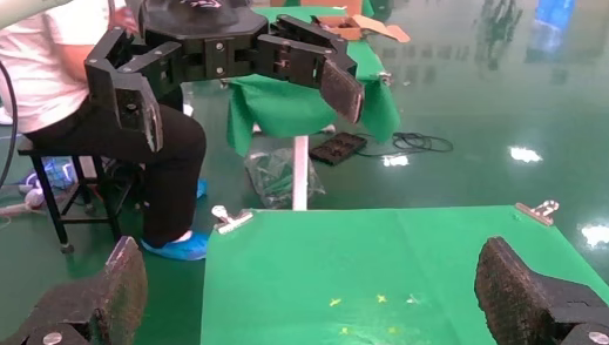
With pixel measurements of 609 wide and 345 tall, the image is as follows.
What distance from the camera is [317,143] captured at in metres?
2.848

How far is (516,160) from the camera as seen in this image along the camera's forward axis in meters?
2.705

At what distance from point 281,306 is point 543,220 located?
1.681 feet

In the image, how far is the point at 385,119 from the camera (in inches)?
74.99

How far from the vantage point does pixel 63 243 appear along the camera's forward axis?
1928 millimetres

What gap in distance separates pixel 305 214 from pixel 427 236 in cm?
21.0

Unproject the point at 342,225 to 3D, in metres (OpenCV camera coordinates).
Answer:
(0.063, 0.092, 0.878)

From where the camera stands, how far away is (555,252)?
838 millimetres

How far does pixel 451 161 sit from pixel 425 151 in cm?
15.0

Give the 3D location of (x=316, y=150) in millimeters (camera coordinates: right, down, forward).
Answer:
(59, -111, 2768)

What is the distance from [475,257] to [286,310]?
322 mm

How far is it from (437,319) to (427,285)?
0.070 m

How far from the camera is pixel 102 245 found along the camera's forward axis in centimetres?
198.8

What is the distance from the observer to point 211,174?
2.490 metres

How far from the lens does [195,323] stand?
1638mm

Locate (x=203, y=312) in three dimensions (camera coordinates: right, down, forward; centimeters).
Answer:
(-14.0, 19.5, 69.0)

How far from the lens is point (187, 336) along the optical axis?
159.0 centimetres

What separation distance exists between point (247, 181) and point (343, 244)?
165.9 cm
